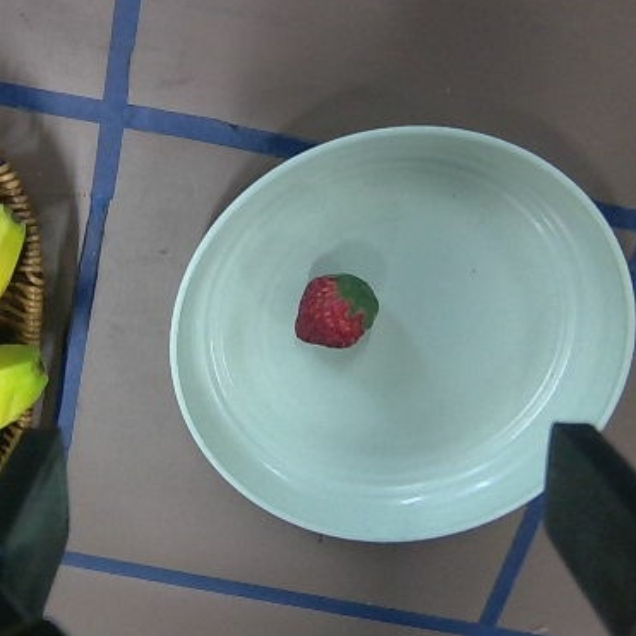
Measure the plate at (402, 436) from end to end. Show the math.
True size ≈ 19.4 cm
Edges: (172, 334), (633, 334)
Size in pixels = 633 - 172 = 461 px
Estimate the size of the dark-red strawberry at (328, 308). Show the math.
True size ≈ 3.1 cm
Edges: (301, 302), (375, 319)
Size in pixels = √((375 - 301)² + (319 - 302)²) = 76 px
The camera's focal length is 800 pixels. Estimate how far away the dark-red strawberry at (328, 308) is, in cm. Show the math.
Distance = focal length × true size / size in pixels = 800 × 3.1 / 76 = 32.6 cm
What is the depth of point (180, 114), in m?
0.332
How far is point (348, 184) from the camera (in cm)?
33.0
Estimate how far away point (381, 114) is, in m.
0.331
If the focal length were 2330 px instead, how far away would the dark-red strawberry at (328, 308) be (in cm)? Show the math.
Distance = focal length × true size / size in pixels = 2330 × 3.1 / 76 = 95.0 cm
